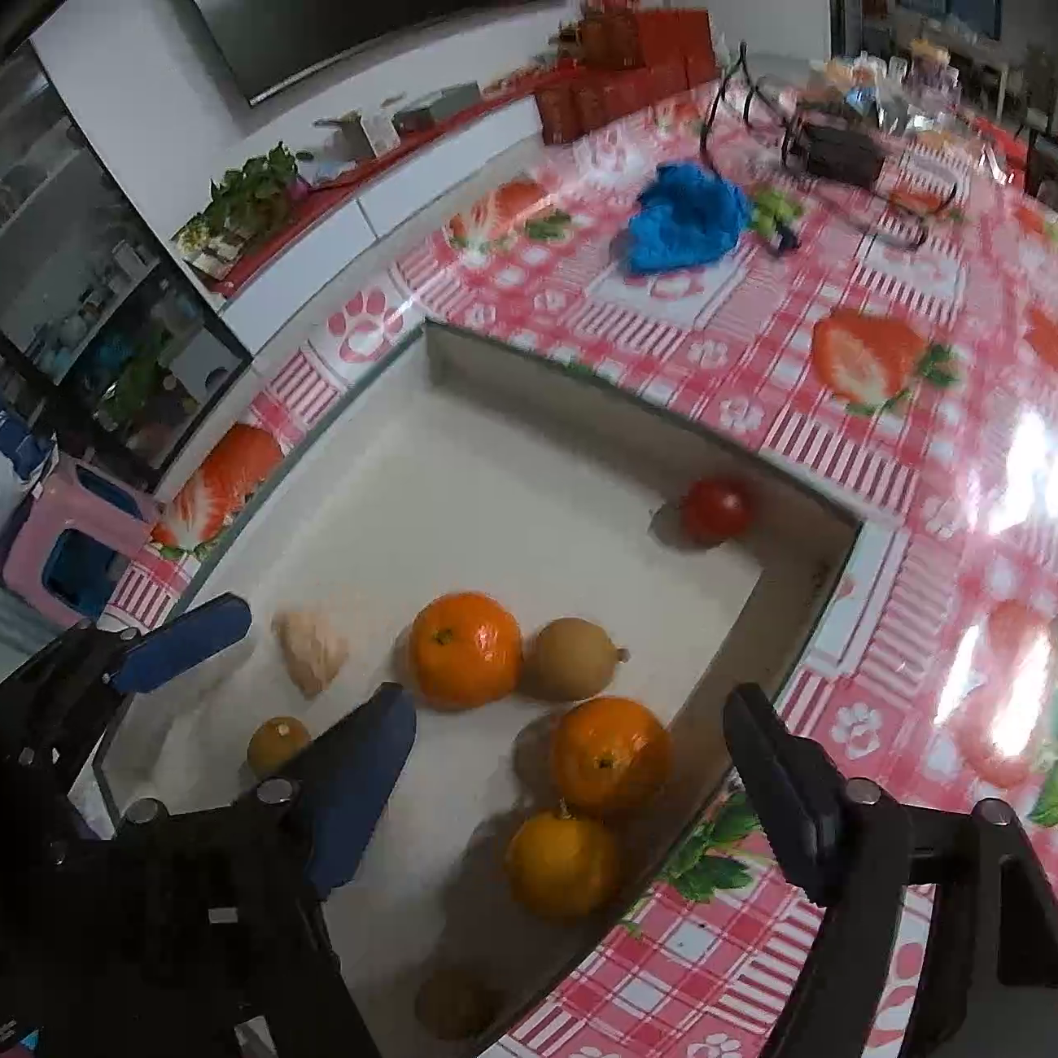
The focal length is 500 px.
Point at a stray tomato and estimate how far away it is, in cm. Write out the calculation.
Pixel: (714, 509)
Edge pixels: (680, 516), (751, 504)
Apparent size = √((751 − 680)² + (516 − 504)²) = 72 px
Actual size ≈ 2.5 cm
Distance from the camera = focal length × actual size / apparent size = 500 × 2.5 / 72 = 17.4 cm
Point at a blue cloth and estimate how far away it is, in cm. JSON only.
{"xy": [692, 218], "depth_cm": 25.3}
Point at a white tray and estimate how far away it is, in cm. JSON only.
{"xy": [483, 468], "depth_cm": 21.0}
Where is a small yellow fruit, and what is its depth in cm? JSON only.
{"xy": [561, 861], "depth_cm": 11.4}
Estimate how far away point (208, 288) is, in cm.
97.8
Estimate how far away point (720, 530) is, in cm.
16.7
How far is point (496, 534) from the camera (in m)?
0.196
